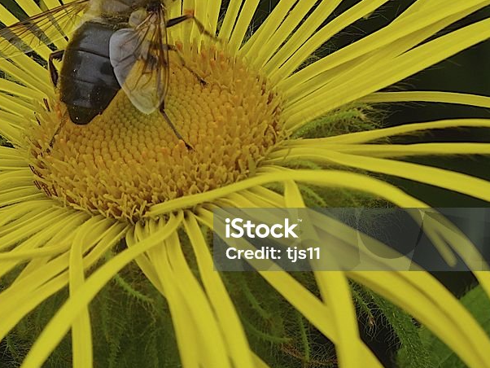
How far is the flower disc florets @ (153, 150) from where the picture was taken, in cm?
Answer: About 11.5 cm
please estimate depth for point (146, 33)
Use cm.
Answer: About 11.9 cm
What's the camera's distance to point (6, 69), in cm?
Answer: About 13.3 cm
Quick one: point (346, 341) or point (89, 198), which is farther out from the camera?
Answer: Point (89, 198)
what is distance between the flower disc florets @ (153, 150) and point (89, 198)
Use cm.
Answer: About 0.6 cm
